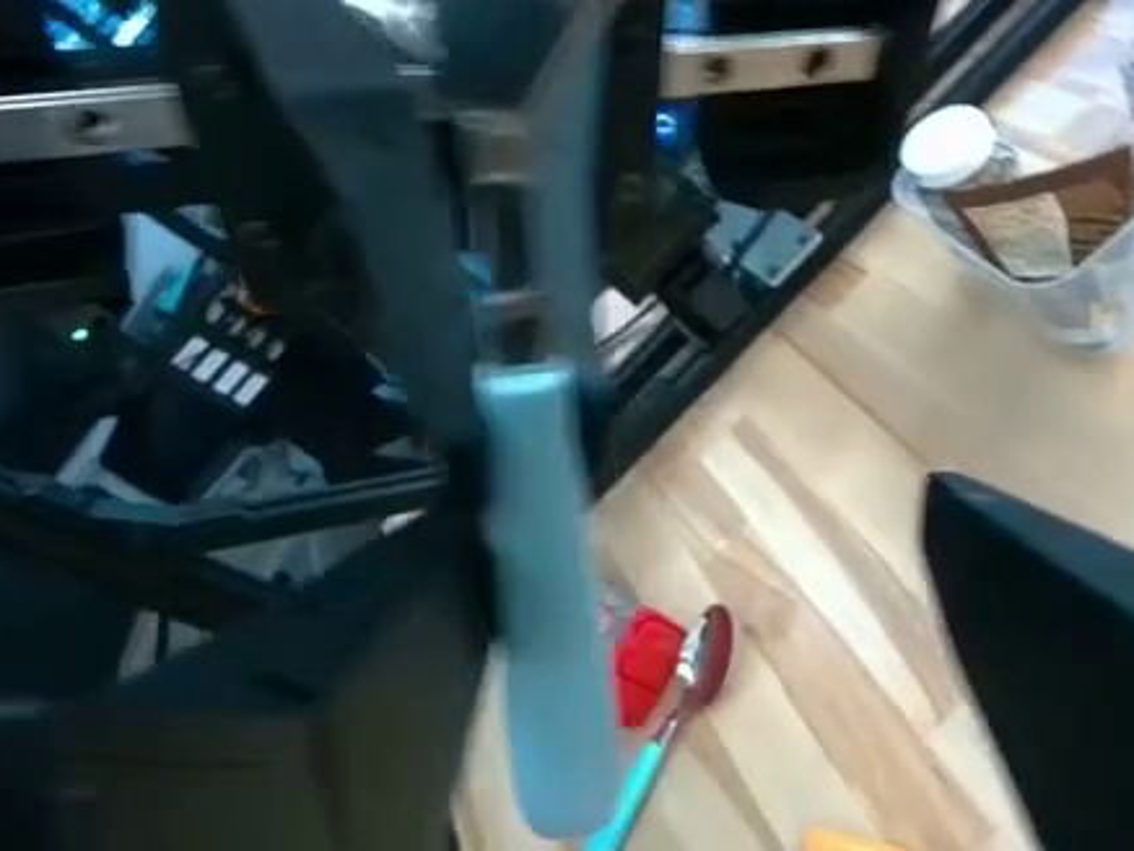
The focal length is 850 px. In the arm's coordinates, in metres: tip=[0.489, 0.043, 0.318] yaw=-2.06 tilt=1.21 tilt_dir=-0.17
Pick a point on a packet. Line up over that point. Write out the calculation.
Packet: at (1039, 219)
Spot straight below the gripper: (732, 521)
Offset right in the picture ≈ 0.034 m
Offset up in the picture ≈ 0.254 m
Picture right, in the arm's axes = (cos(yaw), sin(yaw)) = (cos(-2.06), sin(-2.06)) = (-0.470, -0.883)
Picture up, in the arm's axes = (-sin(yaw), cos(yaw)) = (0.883, -0.470)
Move = offset right × picture right + offset up × picture up = 0.034 × (-0.470, -0.883) + 0.254 × (0.883, -0.470) = (0.208, -0.149) m
New position = tip + move = (0.489, 0.043) + (0.208, -0.149) = (0.697, -0.106) m
Length of the move = √(0.208² + (-0.149)²) = 0.256 m
Lined up before the move (within 0.02 m)? 0.256 ≥ 0.02, so no
